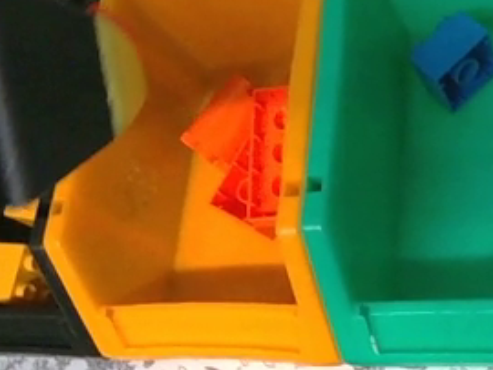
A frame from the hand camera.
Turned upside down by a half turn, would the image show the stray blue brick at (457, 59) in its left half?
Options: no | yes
yes
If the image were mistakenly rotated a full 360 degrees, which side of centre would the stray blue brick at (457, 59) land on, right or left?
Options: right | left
right
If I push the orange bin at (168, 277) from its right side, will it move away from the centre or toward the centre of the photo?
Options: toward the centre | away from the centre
away from the centre
